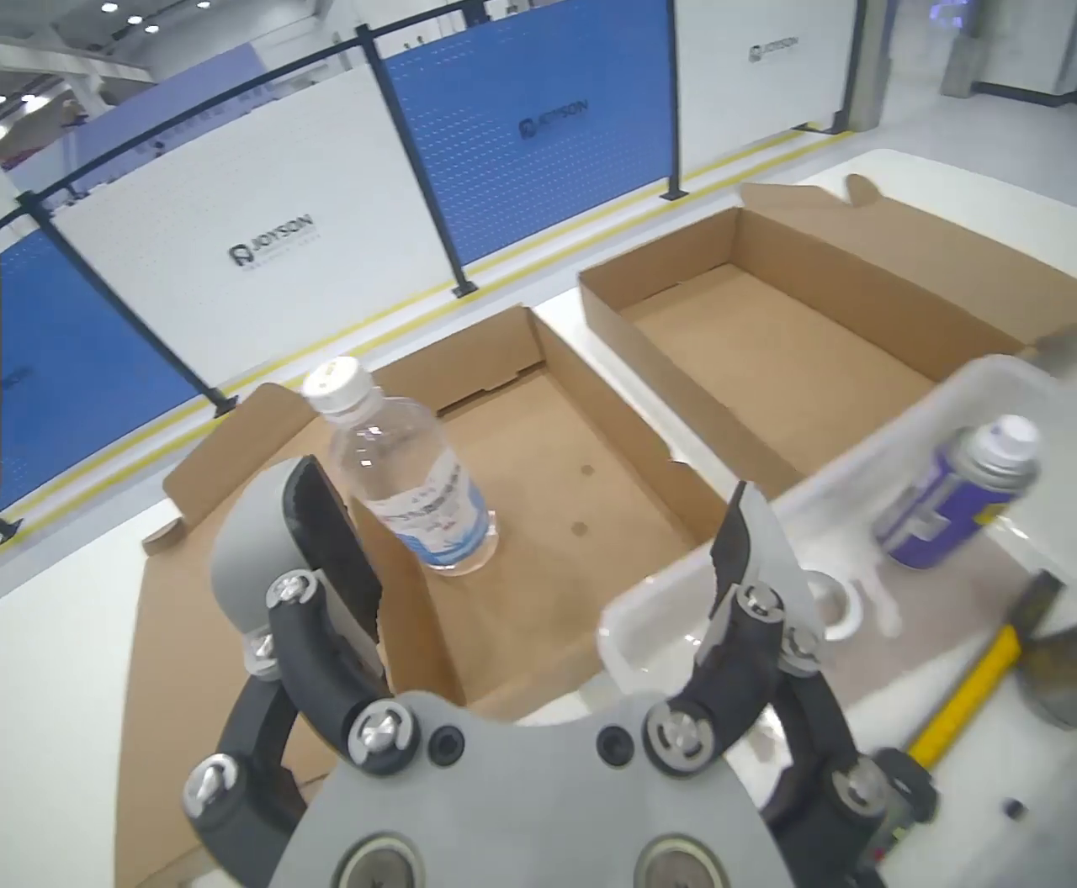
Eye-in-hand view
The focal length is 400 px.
distance from camera to the bin	21.0 cm
the bottle grip opening	6.2 cm
depth at the can	19.6 cm
